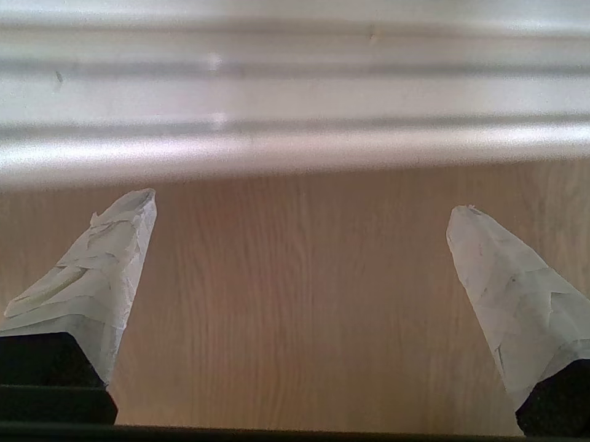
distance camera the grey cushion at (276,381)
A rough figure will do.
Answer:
I don't see the grey cushion anywhere in the frame.
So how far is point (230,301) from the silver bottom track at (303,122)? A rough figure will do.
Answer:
They're about 186mm apart.
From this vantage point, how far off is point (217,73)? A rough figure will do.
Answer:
It's 293mm away.
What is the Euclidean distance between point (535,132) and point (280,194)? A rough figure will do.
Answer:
Around 247mm.
